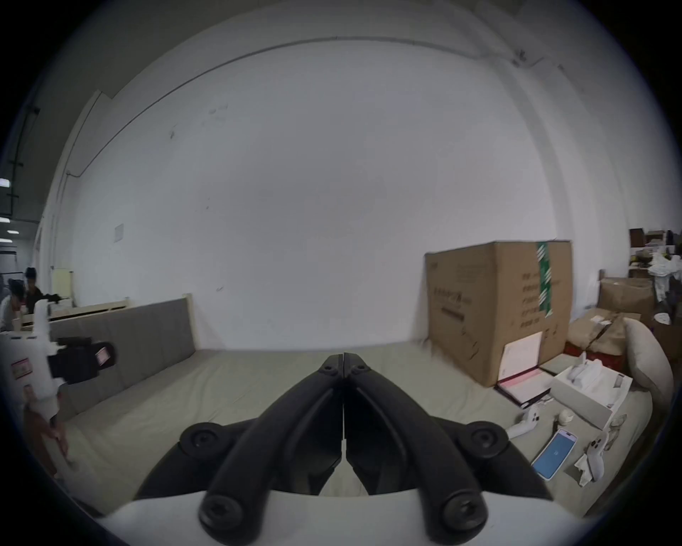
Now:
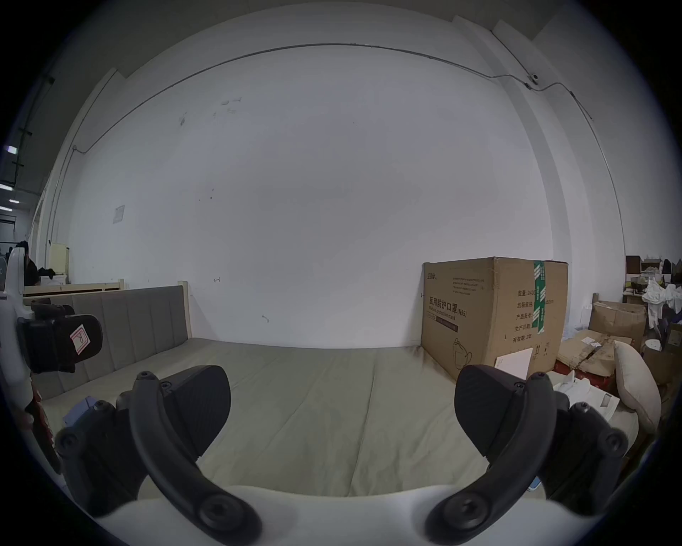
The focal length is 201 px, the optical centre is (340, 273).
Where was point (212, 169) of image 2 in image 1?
[205, 180]
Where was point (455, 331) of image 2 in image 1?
[461, 321]
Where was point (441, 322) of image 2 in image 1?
[447, 313]
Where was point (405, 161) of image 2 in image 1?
[397, 153]
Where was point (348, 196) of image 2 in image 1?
[342, 194]
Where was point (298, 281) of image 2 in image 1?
[300, 283]
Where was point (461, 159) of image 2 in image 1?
[453, 146]
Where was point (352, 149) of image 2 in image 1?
[343, 146]
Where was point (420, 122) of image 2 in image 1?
[408, 113]
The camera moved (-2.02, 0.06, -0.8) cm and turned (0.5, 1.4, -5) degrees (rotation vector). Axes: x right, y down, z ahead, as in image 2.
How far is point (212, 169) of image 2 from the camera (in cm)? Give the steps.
In image 1: (205, 180)
Lens distortion: too large to triangulate
Depth: about 111.1 cm
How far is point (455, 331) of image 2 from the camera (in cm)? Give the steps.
In image 1: (461, 321)
Lens distortion: too large to triangulate
Depth: about 74.1 cm
